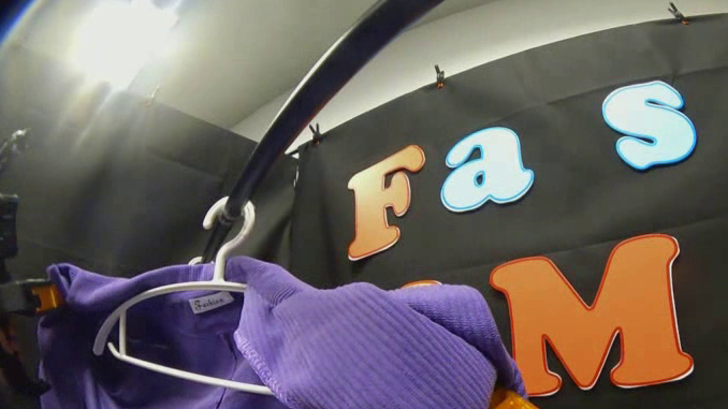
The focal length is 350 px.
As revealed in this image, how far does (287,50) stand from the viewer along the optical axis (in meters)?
2.440

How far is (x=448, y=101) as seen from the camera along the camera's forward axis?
1.084m

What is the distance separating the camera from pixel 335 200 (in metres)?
1.240

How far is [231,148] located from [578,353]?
4.995 ft

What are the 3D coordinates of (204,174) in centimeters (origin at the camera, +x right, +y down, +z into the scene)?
(-67.9, -15.0, 133.5)

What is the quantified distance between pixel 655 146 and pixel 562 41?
57.8 centimetres

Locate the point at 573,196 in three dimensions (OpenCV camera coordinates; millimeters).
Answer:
(428, -24, 614)

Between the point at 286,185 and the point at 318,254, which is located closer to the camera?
the point at 318,254

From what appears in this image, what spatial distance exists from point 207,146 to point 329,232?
2.443 ft

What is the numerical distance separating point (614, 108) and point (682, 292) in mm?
509

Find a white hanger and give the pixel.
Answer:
(172, 330)

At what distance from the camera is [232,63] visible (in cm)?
256.1

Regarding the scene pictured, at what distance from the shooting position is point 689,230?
404 mm

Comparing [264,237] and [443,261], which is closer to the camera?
[443,261]

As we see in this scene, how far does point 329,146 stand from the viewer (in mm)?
1478

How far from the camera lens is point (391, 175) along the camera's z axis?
1080 millimetres

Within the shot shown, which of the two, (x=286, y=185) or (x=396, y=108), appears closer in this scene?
(x=396, y=108)

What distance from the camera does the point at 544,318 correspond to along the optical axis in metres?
0.546
